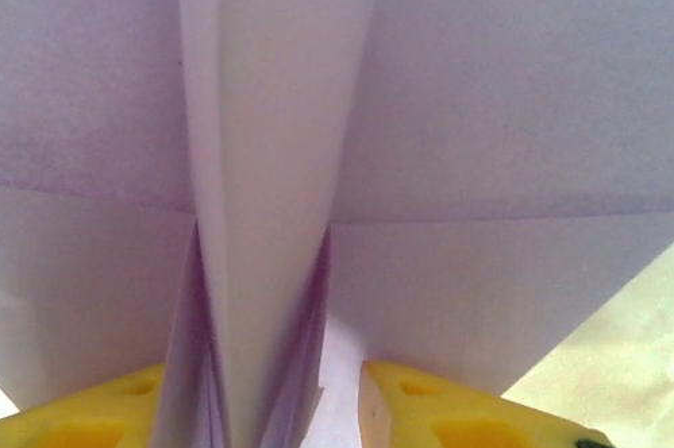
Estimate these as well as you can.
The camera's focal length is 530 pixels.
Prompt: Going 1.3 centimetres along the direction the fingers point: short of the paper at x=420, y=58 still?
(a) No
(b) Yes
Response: (b) Yes

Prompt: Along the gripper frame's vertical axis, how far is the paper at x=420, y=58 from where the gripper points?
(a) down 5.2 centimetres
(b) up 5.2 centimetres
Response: (b) up 5.2 centimetres

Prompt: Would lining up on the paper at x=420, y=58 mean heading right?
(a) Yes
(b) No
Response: (a) Yes

